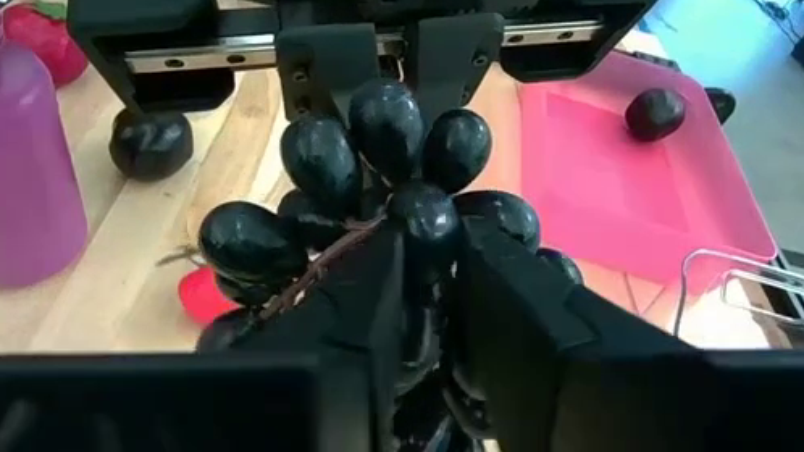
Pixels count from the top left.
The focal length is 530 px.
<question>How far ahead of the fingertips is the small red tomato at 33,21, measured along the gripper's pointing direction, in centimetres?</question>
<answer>The small red tomato at 33,21 is 31.0 centimetres ahead.</answer>
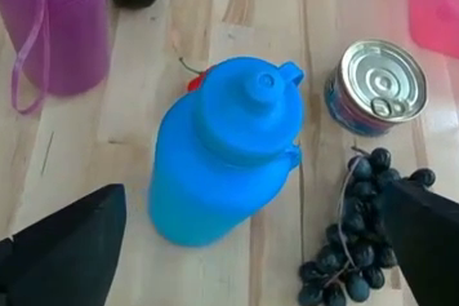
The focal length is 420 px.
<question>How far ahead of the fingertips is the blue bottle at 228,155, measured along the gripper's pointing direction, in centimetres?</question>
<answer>The blue bottle at 228,155 is 6.9 centimetres ahead.</answer>
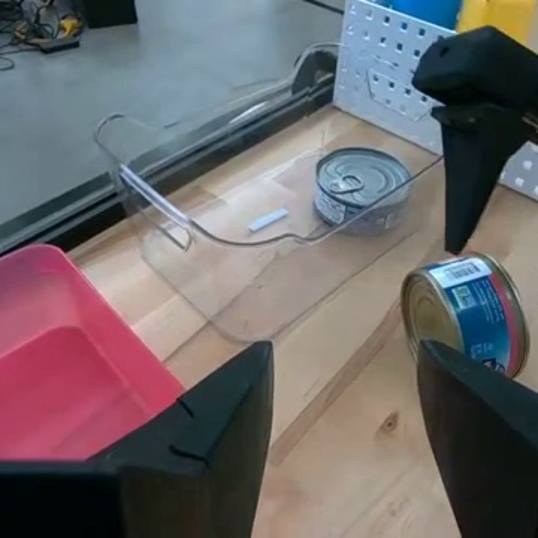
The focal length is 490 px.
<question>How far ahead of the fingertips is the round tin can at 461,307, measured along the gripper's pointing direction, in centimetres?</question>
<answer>The round tin can at 461,307 is 15.4 centimetres ahead.</answer>
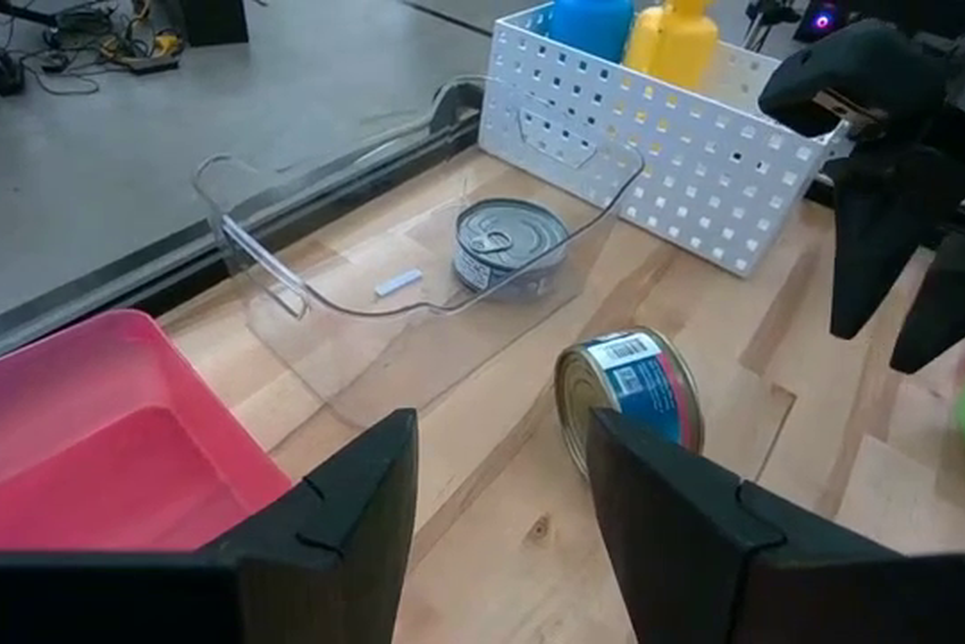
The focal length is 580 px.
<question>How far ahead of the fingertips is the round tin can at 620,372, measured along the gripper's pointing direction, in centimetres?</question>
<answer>The round tin can at 620,372 is 16.0 centimetres ahead.</answer>
